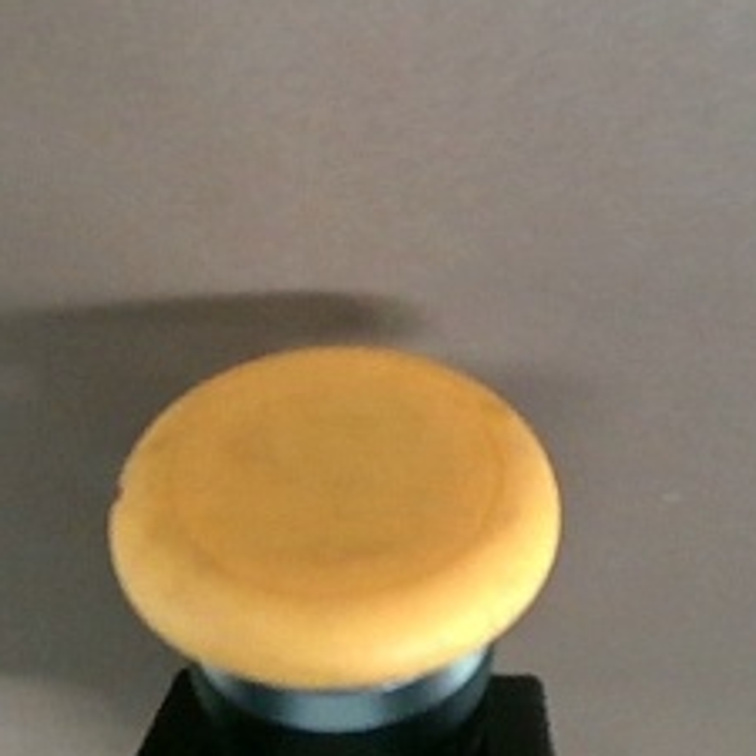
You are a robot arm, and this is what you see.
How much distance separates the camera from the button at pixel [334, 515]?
Approx. 112 millimetres.
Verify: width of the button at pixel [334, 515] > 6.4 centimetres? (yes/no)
No.
